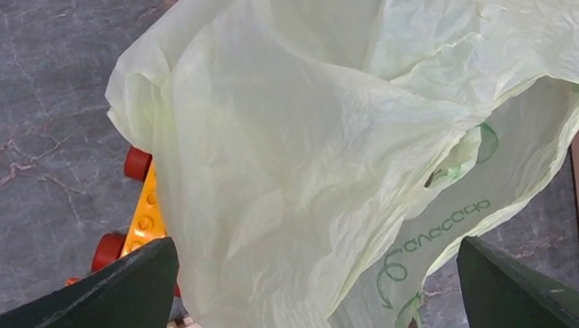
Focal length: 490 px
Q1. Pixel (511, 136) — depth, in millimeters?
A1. 347 millimeters

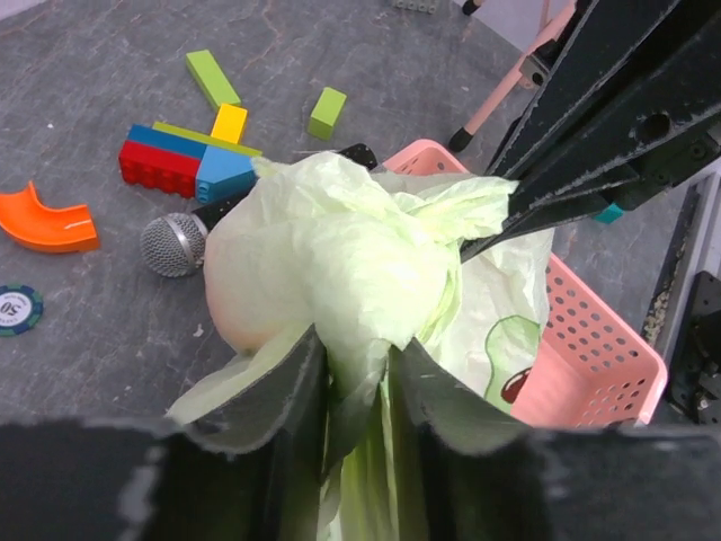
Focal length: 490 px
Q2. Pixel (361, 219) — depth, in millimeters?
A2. 135 millimeters

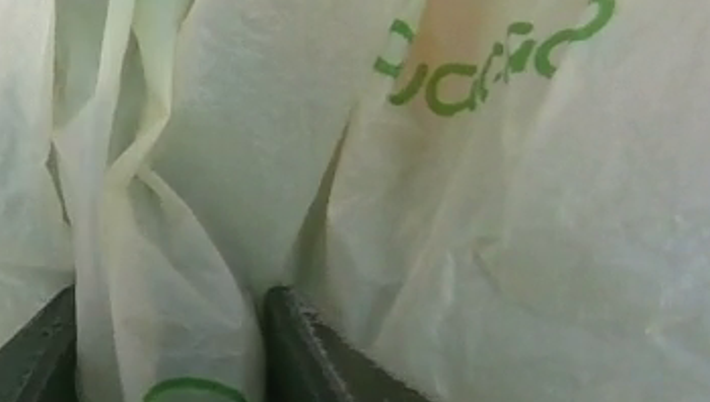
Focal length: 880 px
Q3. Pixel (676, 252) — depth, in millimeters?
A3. 172 millimeters

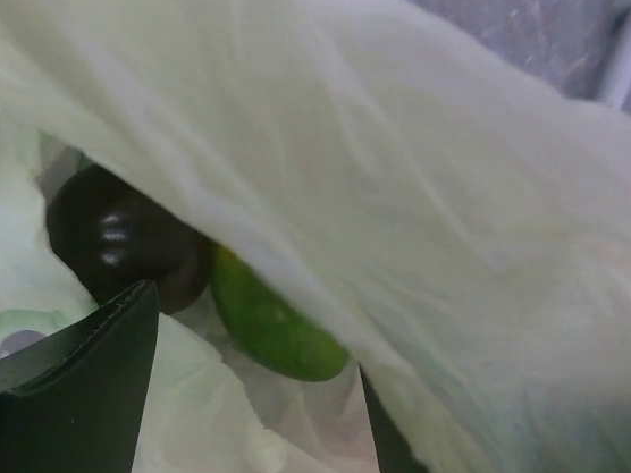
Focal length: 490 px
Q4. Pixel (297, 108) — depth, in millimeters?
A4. 241 millimeters

